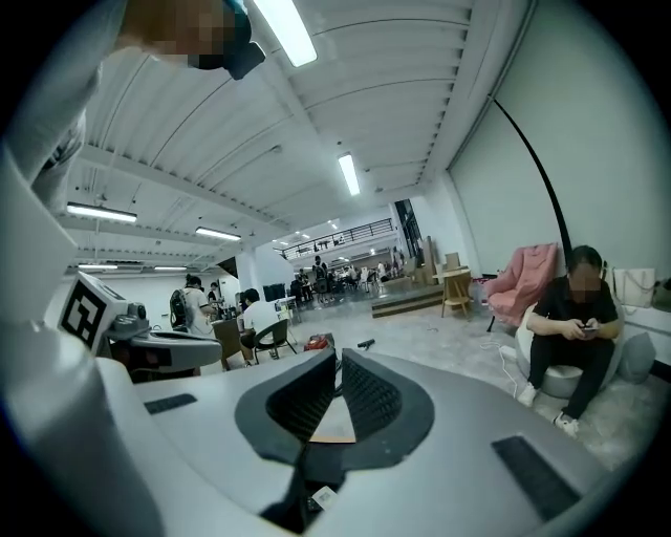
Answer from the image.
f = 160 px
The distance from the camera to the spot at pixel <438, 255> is 3.65 m.
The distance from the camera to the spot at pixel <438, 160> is 2.20 m.
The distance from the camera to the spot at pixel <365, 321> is 3.24 m.
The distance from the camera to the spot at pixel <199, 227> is 2.54 m.
